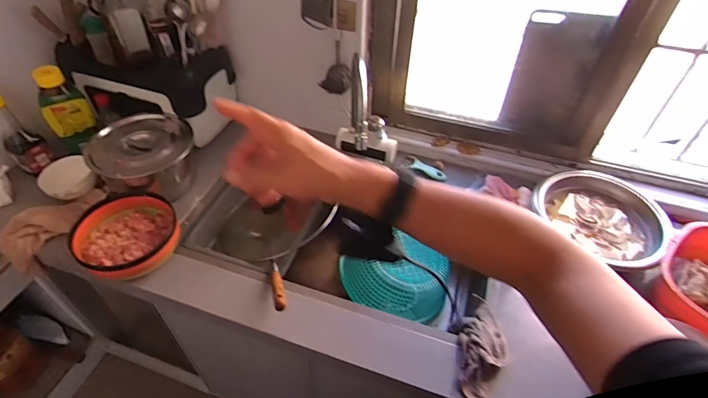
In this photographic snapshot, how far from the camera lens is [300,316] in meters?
0.778

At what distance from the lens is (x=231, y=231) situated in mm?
1071

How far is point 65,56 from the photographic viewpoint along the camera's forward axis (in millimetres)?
1020

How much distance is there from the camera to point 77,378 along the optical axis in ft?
4.546

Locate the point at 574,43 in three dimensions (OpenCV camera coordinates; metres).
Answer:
(0.526, -0.372, 0.975)

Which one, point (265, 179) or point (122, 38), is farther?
point (122, 38)

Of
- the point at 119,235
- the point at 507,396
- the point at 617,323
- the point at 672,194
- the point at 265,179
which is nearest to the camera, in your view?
the point at 617,323

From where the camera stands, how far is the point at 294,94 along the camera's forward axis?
3.616 feet

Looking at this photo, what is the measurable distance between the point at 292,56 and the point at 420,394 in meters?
0.815

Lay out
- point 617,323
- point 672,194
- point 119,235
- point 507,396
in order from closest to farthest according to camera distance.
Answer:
point 617,323
point 507,396
point 119,235
point 672,194

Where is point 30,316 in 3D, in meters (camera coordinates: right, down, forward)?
(-1.058, 0.386, 1.339)

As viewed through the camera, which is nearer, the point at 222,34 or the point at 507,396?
the point at 507,396

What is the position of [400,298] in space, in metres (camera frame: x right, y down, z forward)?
(0.108, 0.232, 0.949)

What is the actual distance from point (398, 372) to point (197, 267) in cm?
46.6

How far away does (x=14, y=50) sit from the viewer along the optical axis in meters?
0.951

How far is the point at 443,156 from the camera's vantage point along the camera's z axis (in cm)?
109.1

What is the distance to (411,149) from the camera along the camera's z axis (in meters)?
1.116

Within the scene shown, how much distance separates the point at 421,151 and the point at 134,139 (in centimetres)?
70.8

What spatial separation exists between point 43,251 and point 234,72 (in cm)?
62.4

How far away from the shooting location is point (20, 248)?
2.854ft

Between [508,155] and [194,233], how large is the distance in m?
0.814

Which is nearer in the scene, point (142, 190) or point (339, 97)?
point (142, 190)

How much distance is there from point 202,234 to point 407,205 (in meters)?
0.737
